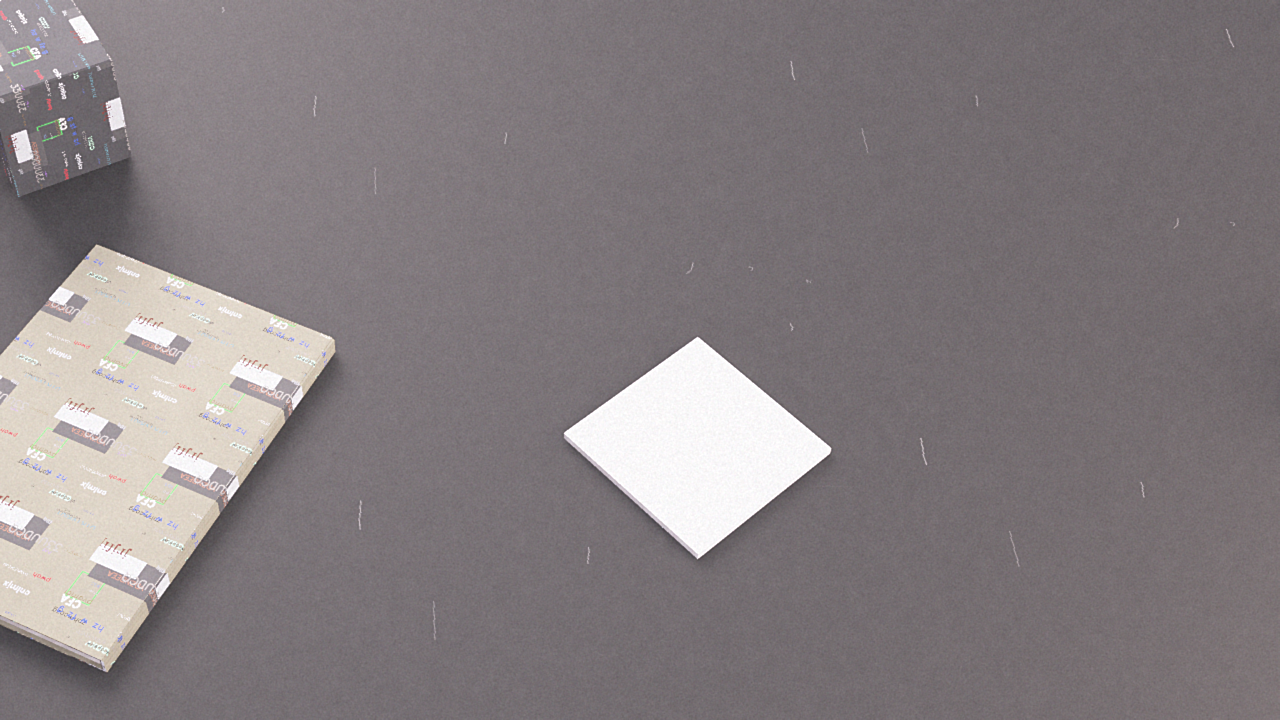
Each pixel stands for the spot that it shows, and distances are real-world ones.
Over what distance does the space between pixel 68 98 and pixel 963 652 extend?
0.544m

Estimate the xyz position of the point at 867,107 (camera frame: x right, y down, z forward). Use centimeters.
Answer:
(13.6, -15.1, 109.5)

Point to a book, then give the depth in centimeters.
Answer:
(130, 442), 89.2 centimeters

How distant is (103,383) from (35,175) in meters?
0.152

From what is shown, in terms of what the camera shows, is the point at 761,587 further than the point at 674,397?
No

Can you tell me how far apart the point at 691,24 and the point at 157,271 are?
36.8cm

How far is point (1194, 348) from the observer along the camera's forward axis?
99.4 centimetres

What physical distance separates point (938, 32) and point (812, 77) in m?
0.095

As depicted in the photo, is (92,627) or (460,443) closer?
(92,627)

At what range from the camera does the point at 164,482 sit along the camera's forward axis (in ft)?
2.885

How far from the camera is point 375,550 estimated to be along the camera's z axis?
87.7cm

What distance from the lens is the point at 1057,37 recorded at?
114.7 cm

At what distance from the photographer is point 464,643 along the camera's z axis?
849 mm

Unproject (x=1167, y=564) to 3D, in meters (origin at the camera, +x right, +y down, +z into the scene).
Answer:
(0.261, 0.101, 0.905)

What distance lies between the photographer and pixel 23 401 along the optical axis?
903 mm

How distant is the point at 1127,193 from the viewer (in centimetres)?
106.5

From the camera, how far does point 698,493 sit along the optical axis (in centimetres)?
90.6

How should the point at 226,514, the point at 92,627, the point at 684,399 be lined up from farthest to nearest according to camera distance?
the point at 684,399
the point at 226,514
the point at 92,627
